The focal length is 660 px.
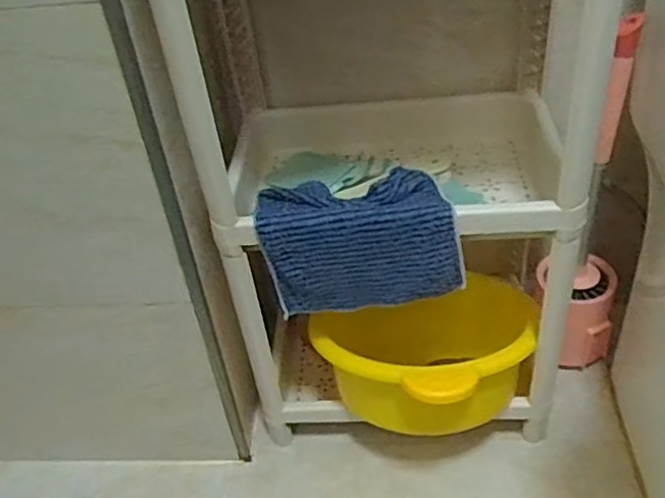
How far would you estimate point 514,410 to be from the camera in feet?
2.581

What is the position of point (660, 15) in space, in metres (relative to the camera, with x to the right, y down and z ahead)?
(0.313, -0.222, 0.631)

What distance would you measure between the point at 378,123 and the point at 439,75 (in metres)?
0.091

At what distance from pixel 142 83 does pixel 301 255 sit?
0.214 meters

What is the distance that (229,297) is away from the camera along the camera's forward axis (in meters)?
0.708

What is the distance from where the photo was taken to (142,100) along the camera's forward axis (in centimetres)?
53.3

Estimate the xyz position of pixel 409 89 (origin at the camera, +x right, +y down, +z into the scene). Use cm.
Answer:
(9.1, -18.9, 78.3)

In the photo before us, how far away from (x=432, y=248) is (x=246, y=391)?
0.312 meters

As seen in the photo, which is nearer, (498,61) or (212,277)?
(212,277)

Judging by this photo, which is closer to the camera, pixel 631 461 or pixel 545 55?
pixel 545 55

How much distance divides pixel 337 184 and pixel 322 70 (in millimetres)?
153

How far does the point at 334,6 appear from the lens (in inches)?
28.82

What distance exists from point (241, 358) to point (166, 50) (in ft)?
1.226

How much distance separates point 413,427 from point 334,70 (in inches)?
16.55

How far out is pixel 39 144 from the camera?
57.6 centimetres

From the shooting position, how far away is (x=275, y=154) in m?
0.799

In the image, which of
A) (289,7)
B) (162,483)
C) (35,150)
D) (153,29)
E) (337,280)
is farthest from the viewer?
(162,483)

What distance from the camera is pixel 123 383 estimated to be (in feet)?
2.711

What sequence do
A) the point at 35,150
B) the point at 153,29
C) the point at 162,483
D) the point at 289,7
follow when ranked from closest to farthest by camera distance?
the point at 153,29, the point at 35,150, the point at 289,7, the point at 162,483

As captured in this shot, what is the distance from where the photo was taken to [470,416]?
77.7 cm

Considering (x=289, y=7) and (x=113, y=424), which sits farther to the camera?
(x=113, y=424)

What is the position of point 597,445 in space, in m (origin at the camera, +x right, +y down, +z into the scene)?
(0.322, 0.239, 0.806)

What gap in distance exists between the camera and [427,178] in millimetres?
688
